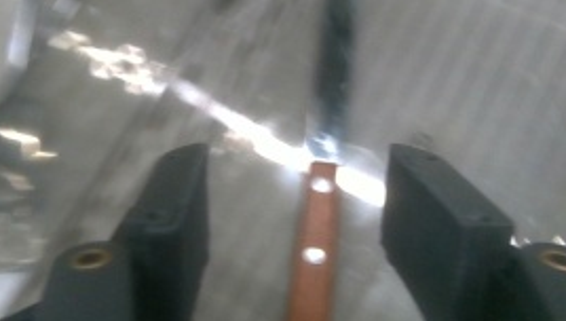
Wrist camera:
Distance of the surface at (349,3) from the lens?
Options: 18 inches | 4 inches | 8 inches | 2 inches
8 inches
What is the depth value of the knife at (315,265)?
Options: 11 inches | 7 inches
7 inches
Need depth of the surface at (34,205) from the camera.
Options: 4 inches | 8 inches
8 inches
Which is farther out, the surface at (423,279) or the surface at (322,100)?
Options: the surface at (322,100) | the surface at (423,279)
the surface at (322,100)
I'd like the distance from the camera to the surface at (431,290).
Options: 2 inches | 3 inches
3 inches
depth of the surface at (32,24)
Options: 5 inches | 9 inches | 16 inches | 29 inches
9 inches
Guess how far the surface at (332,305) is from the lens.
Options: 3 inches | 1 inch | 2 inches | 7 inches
7 inches
